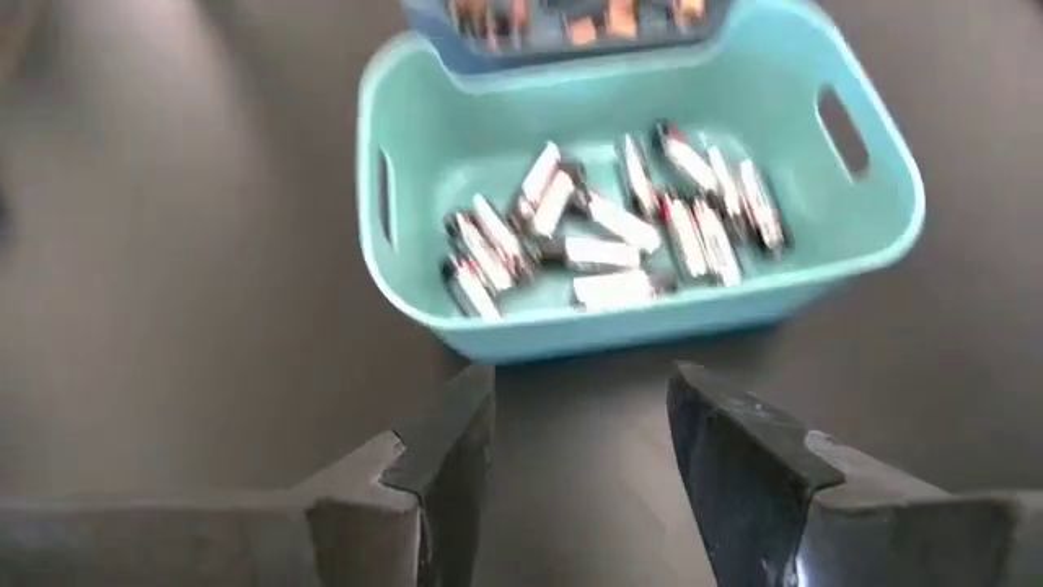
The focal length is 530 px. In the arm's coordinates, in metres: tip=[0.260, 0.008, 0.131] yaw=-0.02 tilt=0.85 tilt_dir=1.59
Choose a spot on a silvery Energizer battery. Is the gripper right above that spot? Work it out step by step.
Silvery Energizer battery: pixel (686, 160)
Going straight down, the gripper lands at: (566, 491)
Offset right in the image ≈ 0.070 m
Offset up in the image ≈ 0.163 m
Image right, in the arm's axes = (cos(yaw), sin(yaw)) = (cos(-0.02), sin(-0.02)) = (1.000, -0.020)
Image up, in the arm's axes = (-sin(yaw), cos(yaw)) = (0.020, 1.000)
Move = offset right × image right + offset up × image up = 0.070 × (1.000, -0.020) + 0.163 × (0.020, 1.000) = (0.073, 0.162) m
New position = tip + move = (0.260, 0.008) + (0.073, 0.162) = (0.333, 0.170) m
Distance to move = √(0.073² + 0.162²) = 0.178 m
Lined up (within 0.02 m)? 0.178 ≥ 0.02, so no
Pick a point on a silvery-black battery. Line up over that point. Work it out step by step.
Silvery-black battery: pixel (592, 255)
Going straight down, the gripper lands at: (566, 491)
Offset right in the image ≈ 0.017 m
Offset up in the image ≈ 0.110 m
Image right, in the arm's axes = (cos(yaw), sin(yaw)) = (cos(-0.02), sin(-0.02)) = (1.000, -0.020)
Image up, in the arm's axes = (-sin(yaw), cos(yaw)) = (0.020, 1.000)
Move = offset right × image right + offset up × image up = 0.017 × (1.000, -0.020) + 0.110 × (0.020, 1.000) = (0.019, 0.110) m
New position = tip + move = (0.260, 0.008) + (0.019, 0.110) = (0.279, 0.118) m
Distance to move = √(0.019² + 0.110²) = 0.112 m
Lined up before moving (within 0.02 m)? 0.112 ≥ 0.02, so no
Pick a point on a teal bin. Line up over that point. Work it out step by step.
Teal bin: pixel (453, 129)
Going straight down, the gripper lands at: (566, 491)
Offset right in the image ≈ -0.053 m
Offset up in the image ≈ 0.173 m
Image right, in the arm's axes = (cos(yaw), sin(yaw)) = (cos(-0.02), sin(-0.02)) = (1.000, -0.020)
Image up, in the arm's axes = (-sin(yaw), cos(yaw)) = (0.020, 1.000)
Move = offset right × image right + offset up × image up = -0.053 × (1.000, -0.020) + 0.173 × (0.020, 1.000) = (-0.050, 0.174) m
New position = tip + move = (0.260, 0.008) + (-0.050, 0.174) = (0.210, 0.182) m
Distance to move = √((-0.050)² + 0.174²) = 0.181 m
Lined up before moving (within 0.02 m)? 0.181 ≥ 0.02, so no
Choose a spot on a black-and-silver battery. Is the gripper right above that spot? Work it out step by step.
Black-and-silver battery: pixel (761, 211)
Going straight down, the gripper lands at: (566, 491)
Offset right in the image ≈ 0.101 m
Offset up in the image ≈ 0.129 m
Image right, in the arm's axes = (cos(yaw), sin(yaw)) = (cos(-0.02), sin(-0.02)) = (1.000, -0.020)
Image up, in the arm's axes = (-sin(yaw), cos(yaw)) = (0.020, 1.000)
Move = offset right × image right + offset up × image up = 0.101 × (1.000, -0.020) + 0.129 × (0.020, 1.000) = (0.104, 0.127) m
New position = tip + move = (0.260, 0.008) + (0.104, 0.127) = (0.364, 0.135) m
Distance to move = √(0.104² + 0.127²) = 0.164 m
Lined up (within 0.02 m)? 0.164 ≥ 0.02, so no
